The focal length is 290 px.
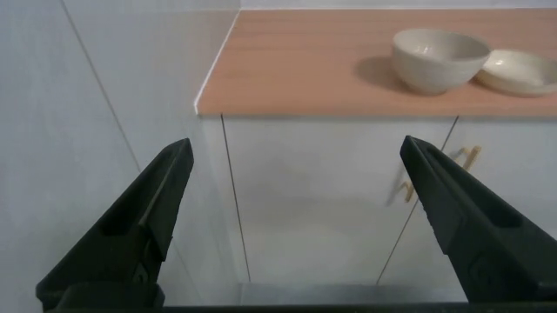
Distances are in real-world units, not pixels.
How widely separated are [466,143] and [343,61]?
272 millimetres

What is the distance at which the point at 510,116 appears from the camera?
0.457m

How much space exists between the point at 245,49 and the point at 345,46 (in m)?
0.218

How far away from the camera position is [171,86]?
0.345 metres

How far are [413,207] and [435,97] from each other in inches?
11.24

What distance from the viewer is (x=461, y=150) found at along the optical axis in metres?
0.513

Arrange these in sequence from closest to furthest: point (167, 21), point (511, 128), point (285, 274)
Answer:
point (167, 21), point (511, 128), point (285, 274)

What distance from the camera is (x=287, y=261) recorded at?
0.852 m

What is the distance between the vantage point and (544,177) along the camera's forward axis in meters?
0.563

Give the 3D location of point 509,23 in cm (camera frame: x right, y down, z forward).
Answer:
(64.6, -38.3, 77.3)

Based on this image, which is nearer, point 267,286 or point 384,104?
point 384,104

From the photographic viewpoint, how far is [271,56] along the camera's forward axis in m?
0.574

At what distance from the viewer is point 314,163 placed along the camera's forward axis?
542 millimetres

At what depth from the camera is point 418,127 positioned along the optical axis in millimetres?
476

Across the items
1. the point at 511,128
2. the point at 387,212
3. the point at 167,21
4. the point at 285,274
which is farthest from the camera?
the point at 285,274

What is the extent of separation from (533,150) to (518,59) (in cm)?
17.3

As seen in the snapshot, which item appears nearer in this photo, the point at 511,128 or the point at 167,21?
the point at 167,21

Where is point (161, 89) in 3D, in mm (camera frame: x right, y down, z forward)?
(-133, -81, 321)

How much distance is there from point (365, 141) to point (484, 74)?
0.745 feet

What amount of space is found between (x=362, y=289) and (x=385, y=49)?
781 mm

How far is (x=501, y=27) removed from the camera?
0.738 m

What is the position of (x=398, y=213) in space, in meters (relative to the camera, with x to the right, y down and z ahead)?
(0.283, 0.125, 0.659)

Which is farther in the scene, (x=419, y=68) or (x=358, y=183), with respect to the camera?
(x=358, y=183)
